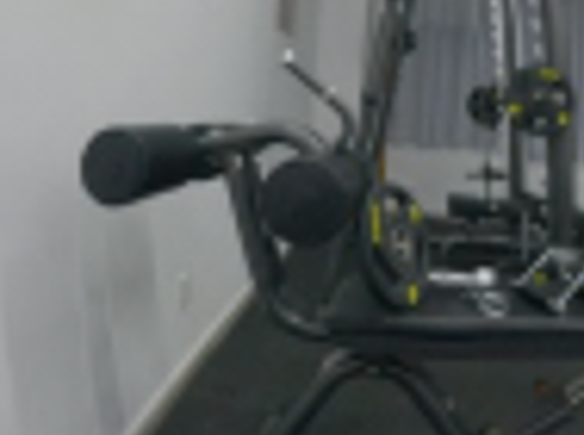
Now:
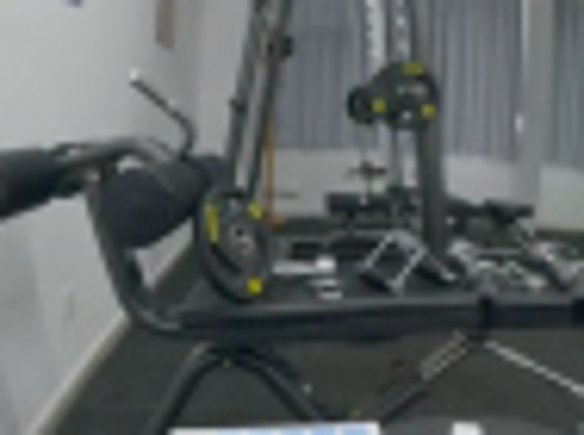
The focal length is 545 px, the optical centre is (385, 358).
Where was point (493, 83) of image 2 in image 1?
out of view
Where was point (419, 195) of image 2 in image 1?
[548, 205]
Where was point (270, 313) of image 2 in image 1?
[426, 325]
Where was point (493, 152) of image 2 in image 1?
out of view
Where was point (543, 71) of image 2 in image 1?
out of view
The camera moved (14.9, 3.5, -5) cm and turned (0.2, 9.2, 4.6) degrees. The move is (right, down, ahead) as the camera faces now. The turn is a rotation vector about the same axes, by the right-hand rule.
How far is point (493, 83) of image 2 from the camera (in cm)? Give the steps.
Match in image 1: out of view, so can't triangulate
Depth ≈ 447.5 cm
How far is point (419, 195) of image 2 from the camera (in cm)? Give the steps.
Match in image 1: (548, 205)
Lens distortion: too large to triangulate
Depth ≈ 258.5 cm
